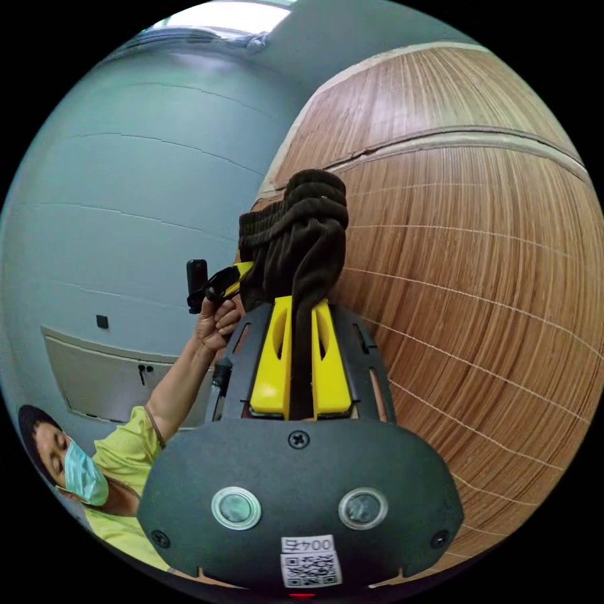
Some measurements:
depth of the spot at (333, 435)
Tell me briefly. Looks like 1.8 in.
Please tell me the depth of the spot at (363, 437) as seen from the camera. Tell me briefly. About 1.7 in from the camera.
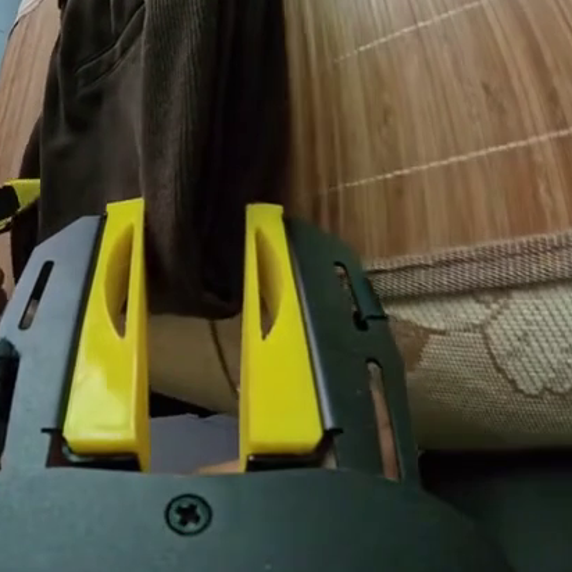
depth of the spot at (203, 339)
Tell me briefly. Looks like 8.2 in.
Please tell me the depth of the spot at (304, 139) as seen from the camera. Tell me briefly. About 7.0 in from the camera.
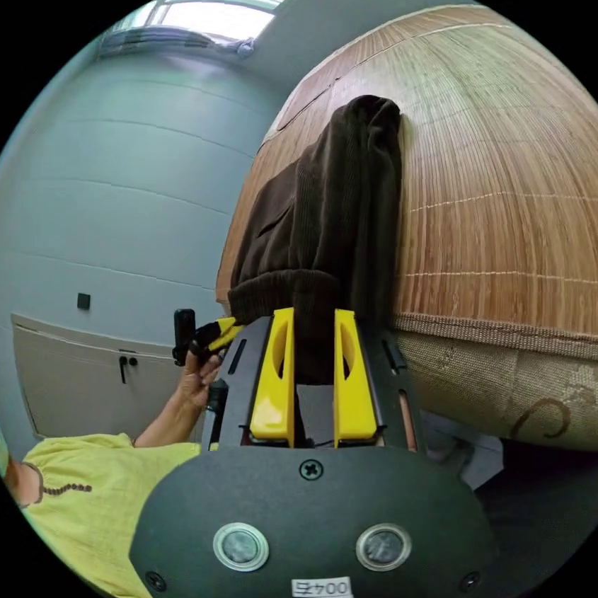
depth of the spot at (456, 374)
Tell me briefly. Looks like 4.3 in.
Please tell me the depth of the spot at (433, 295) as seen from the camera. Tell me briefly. About 5.2 in from the camera.
